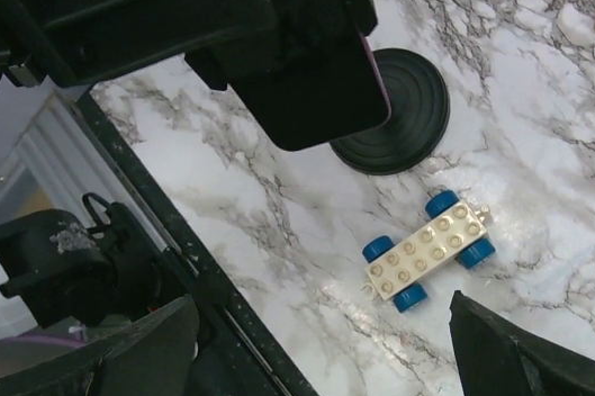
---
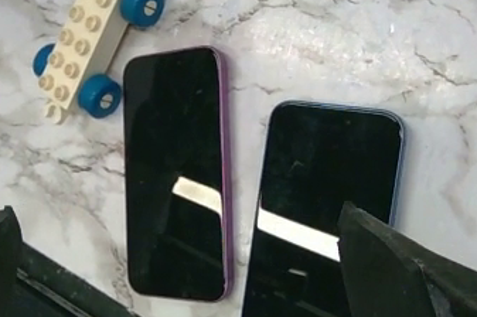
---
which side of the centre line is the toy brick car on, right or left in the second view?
left
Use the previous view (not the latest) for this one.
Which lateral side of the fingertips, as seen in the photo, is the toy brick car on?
right
